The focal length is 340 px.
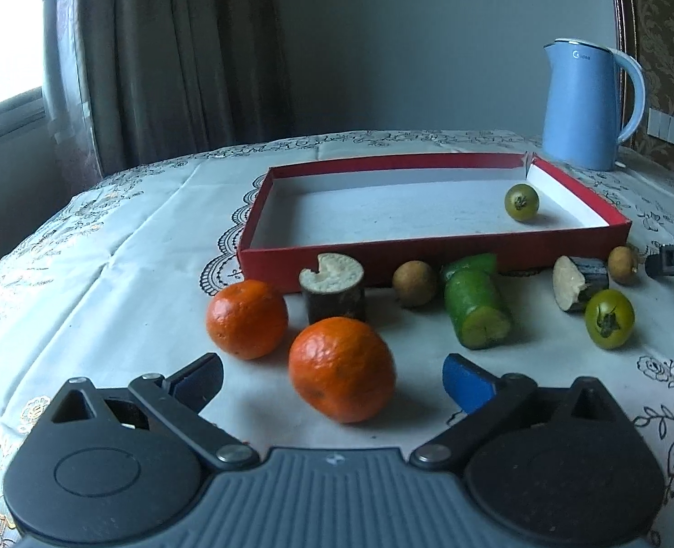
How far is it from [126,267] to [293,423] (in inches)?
8.69

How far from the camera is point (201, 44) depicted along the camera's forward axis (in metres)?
0.750

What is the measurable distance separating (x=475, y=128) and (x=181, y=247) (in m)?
1.115

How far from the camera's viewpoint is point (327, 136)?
60.7cm

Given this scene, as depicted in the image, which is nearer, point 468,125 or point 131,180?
point 131,180

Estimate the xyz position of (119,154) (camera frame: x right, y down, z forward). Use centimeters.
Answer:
(-51.0, -28.1, 64.2)

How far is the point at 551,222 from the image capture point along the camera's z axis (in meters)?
0.274

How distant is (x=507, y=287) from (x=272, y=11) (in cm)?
135.0

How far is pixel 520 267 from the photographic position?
8.30 inches

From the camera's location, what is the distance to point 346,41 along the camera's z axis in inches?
40.33

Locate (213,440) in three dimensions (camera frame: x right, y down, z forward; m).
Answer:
(-0.027, 0.037, 0.065)

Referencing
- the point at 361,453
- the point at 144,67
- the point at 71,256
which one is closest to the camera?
the point at 361,453

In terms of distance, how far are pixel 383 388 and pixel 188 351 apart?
0.384 ft

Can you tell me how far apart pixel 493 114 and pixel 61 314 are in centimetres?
126.1

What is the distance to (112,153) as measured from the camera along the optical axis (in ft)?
2.045

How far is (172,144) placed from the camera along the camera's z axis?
768mm

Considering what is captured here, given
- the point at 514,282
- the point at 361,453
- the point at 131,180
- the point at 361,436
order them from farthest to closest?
the point at 131,180, the point at 514,282, the point at 361,436, the point at 361,453

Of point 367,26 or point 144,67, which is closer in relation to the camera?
point 144,67

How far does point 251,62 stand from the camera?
1.010 meters

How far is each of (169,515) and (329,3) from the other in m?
1.381

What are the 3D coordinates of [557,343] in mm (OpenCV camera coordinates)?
(125, 39, 161)

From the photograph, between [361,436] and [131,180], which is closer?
[361,436]

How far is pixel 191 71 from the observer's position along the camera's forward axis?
753mm
